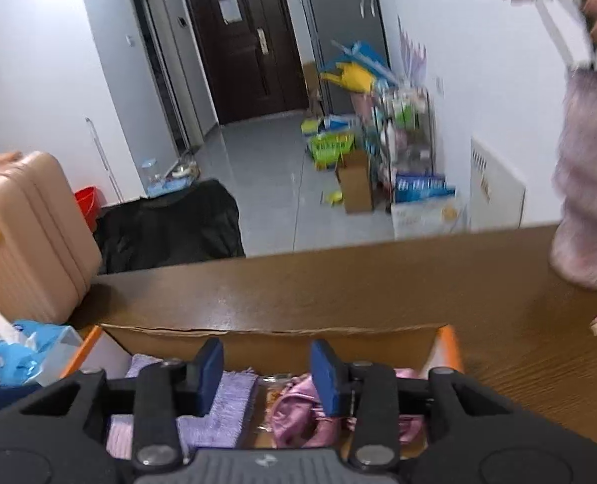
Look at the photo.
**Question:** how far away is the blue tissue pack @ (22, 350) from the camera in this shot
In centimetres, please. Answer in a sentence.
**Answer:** The depth is 31.5 centimeters.

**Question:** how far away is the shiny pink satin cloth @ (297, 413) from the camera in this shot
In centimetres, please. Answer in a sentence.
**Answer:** I'd say 25.0 centimeters.

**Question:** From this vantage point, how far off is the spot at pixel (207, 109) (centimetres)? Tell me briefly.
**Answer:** About 418.9 centimeters.

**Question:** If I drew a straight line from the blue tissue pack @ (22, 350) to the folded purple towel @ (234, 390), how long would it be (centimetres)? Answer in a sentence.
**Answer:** It comes to 25.4 centimeters.

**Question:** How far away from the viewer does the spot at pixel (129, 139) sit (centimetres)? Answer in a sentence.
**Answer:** It's about 247.1 centimeters away.

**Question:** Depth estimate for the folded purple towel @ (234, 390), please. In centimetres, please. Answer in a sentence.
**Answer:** The depth is 29.0 centimeters.

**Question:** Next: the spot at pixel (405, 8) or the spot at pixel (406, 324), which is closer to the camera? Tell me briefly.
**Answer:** Looks like the spot at pixel (406, 324).

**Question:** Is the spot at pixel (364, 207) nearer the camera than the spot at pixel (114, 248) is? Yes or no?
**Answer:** No.

